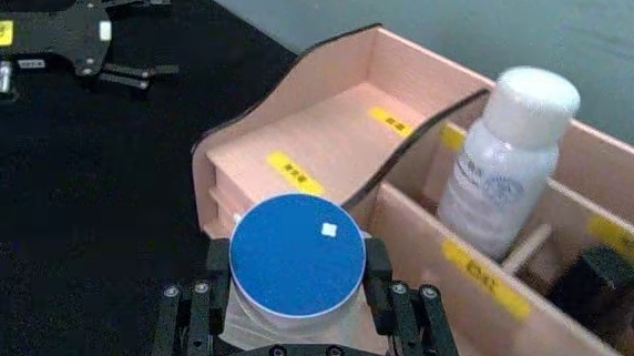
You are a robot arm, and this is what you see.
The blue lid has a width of 46mm.
